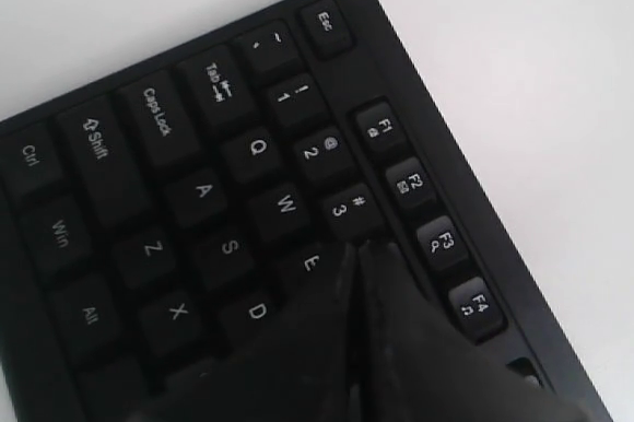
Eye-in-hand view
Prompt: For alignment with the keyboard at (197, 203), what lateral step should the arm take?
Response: Measured left/right from the fingertips, the keyboard at (197, 203) sits 44 millimetres left.

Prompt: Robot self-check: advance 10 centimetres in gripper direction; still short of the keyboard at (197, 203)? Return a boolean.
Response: False

